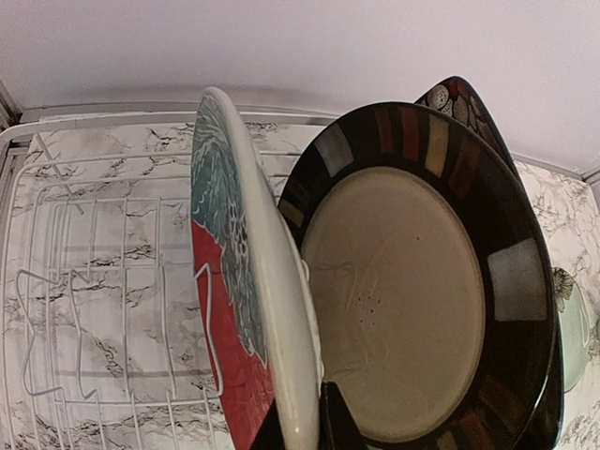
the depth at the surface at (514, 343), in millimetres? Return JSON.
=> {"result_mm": 88}
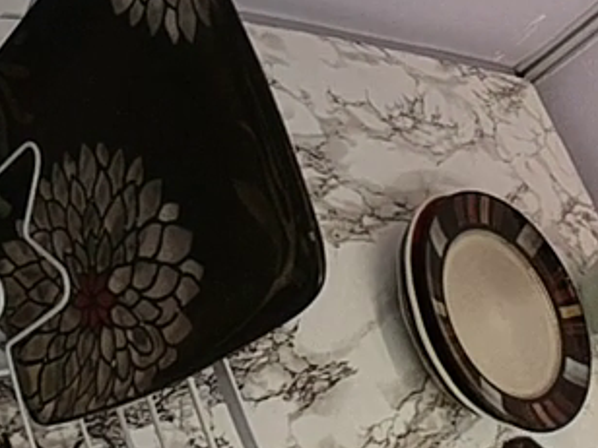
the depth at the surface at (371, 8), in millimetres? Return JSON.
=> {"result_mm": 673}
